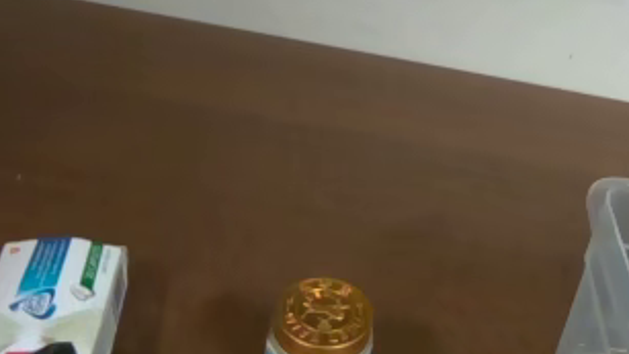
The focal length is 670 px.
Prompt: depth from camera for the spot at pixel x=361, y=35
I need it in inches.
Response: 24.1 inches or so.

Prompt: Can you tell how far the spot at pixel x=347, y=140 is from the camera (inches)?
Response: I'd say 19.0 inches.

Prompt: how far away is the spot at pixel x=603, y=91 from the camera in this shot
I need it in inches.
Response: 23.4 inches.

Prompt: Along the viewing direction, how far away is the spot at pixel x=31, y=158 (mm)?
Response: 428 millimeters from the camera.

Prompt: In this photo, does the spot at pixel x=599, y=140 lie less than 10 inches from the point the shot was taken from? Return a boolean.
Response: false

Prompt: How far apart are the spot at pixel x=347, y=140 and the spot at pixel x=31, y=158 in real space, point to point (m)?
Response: It's about 0.200 meters.

